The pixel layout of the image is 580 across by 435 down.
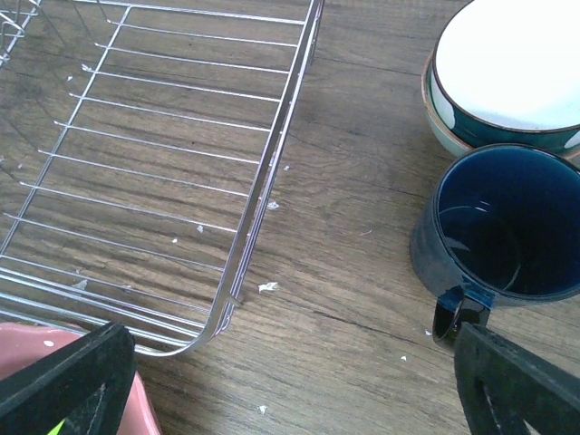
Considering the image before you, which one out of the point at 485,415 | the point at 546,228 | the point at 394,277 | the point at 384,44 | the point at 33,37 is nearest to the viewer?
the point at 485,415

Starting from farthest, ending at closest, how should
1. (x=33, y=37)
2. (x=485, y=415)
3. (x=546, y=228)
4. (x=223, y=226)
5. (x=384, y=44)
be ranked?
(x=33, y=37), (x=384, y=44), (x=223, y=226), (x=546, y=228), (x=485, y=415)

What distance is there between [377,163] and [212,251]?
156 millimetres

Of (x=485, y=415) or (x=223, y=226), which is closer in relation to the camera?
(x=485, y=415)

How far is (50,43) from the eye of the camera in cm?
38.9

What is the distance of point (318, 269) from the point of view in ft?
0.90

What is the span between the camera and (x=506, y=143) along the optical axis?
0.20 metres

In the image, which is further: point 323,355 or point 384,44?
point 384,44

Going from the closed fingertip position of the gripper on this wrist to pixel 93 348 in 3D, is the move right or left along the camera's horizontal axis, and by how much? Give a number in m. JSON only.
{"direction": "left", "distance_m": 0.044}

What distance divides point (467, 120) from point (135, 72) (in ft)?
1.04

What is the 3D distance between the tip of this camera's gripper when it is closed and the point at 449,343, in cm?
12.6

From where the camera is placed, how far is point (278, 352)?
0.26 metres

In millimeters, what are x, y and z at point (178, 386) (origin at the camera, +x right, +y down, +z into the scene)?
(-80, 123, 255)

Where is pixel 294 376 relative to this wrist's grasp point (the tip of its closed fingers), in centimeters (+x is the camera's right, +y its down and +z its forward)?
(0.3, 7.8, 15.4)

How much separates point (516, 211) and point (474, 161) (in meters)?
0.07

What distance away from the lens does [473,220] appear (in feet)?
0.87

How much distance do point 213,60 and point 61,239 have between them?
0.729 feet

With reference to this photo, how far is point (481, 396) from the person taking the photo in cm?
8.2

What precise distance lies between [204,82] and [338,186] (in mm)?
172

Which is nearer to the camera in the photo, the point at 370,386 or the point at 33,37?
the point at 370,386

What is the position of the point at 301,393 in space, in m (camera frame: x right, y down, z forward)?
(0.009, 0.123, 0.245)

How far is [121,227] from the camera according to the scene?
0.30 meters

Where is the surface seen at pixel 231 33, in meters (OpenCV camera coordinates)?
(-0.059, -0.191, 0.365)

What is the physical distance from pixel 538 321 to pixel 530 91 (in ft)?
0.51

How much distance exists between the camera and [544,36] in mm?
220

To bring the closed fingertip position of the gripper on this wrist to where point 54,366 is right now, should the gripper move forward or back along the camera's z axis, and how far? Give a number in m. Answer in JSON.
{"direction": "back", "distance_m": 0.028}

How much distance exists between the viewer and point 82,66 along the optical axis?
0.37 m
